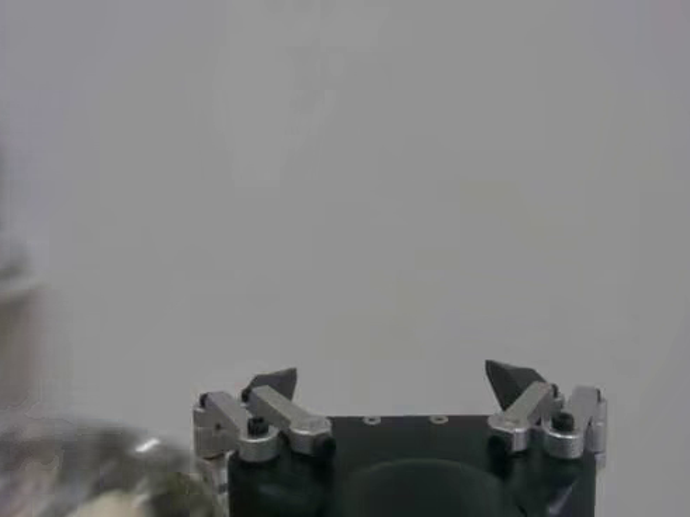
Q1. Depth of the point at (108, 195) from the viewer? A rough figure will do.
A1. Roughly 764 millimeters

Q2. Is the point at (401, 377) more distant from the camera than 200 millimeters? Return a boolean.
A2. True

Q3. is the point at (326, 141) further away than 300 millimeters from cam
Return a boolean.
A3. True

Q4. What's the distance from my viewpoint to the point at (108, 128)? A rough figure will do.
A4. Roughly 772 millimeters

Q5. In this picture, how far from the camera is the point at (34, 118)? A rough figure will do.
A5. Roughly 868 millimeters

Q6. Need depth of the point at (226, 344) from the camera. A rough figure will do.
A6. Roughly 636 millimeters

Q7. Where along the depth axis is the point at (274, 131), counting from the camera? A rough figure will do.
A7. Roughly 617 millimeters

